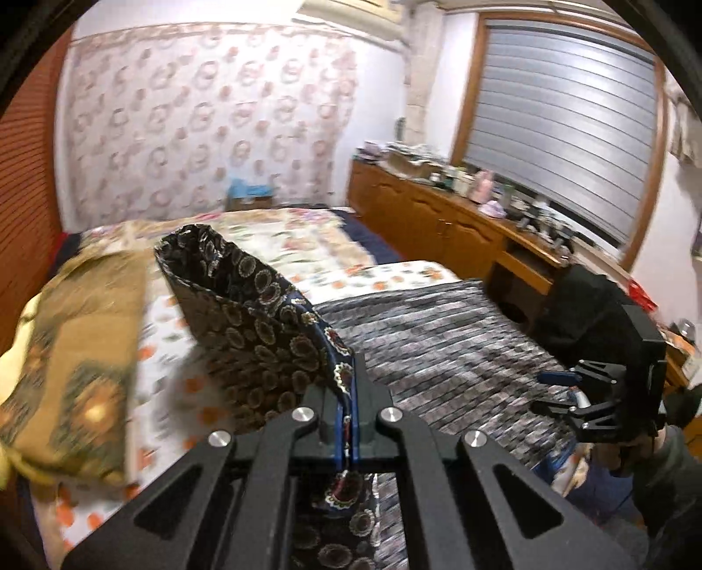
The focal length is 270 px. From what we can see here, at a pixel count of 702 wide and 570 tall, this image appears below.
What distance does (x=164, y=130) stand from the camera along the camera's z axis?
1.251m

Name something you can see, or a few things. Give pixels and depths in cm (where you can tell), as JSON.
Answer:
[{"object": "long wooden cabinet", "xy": [438, 219], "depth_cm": 152.7}, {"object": "grey ribbed shutter", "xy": [566, 127]}]

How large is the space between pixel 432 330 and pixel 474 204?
57.73 inches

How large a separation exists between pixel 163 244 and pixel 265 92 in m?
1.937

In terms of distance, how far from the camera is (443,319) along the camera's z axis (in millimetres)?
380

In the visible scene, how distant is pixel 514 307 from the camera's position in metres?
1.508

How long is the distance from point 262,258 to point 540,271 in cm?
127.1

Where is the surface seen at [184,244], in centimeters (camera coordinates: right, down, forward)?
(-13.7, -3.9, 19.3)

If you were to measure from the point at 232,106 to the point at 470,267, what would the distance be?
6.178 ft

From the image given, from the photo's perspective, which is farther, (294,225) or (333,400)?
(294,225)

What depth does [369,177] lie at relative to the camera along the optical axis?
202.3 cm

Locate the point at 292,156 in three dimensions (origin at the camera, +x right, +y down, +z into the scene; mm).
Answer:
(-429, -1035, 1868)

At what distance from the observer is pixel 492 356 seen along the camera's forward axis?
1.082 feet

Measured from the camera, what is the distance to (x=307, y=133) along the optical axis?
1.810 meters

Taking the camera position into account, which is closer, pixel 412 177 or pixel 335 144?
pixel 412 177

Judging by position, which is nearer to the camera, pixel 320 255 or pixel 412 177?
pixel 320 255

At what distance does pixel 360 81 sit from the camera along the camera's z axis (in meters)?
1.726

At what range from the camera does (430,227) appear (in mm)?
1598
